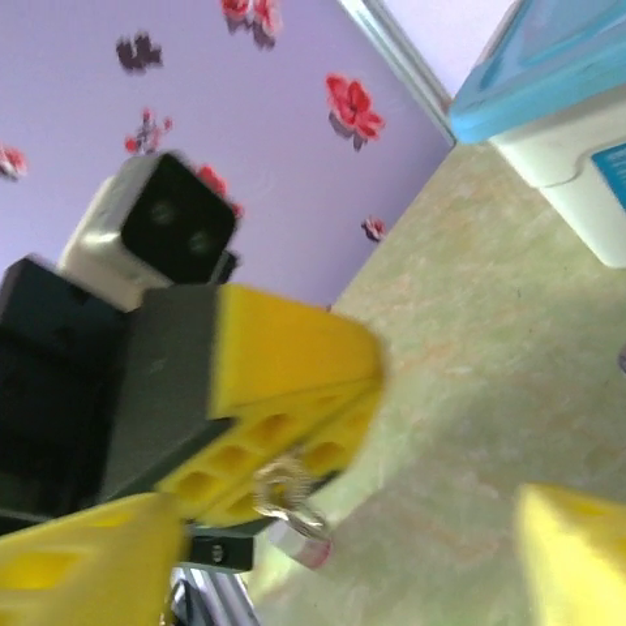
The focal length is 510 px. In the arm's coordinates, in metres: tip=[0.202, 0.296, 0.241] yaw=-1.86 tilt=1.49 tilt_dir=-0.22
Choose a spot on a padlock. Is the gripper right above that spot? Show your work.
Padlock: at (290, 505)
Where the gripper would land: below the picture
Error right in the picture ~ -0.033 m
Error up in the picture ~ 0.027 m
Picture right, in the arm's axes = (cos(yaw), sin(yaw)) = (cos(-1.86), sin(-1.86)) = (-0.285, -0.958)
Picture up, in the arm's axes = (-sin(yaw), cos(yaw)) = (0.958, -0.285)
Move = error right * picture right + error up * picture up = -0.033 * (-0.285, -0.958) + 0.027 * (0.958, -0.285) = (0.035, 0.024) m
New position = tip + move = (0.202, 0.296) + (0.035, 0.024) = (0.237, 0.320) m
Length of the move = sqrt(0.035**2 + 0.024**2) = 0.042 m
Lined up (within 0.02 m)? 0.042 >= 0.02, so no
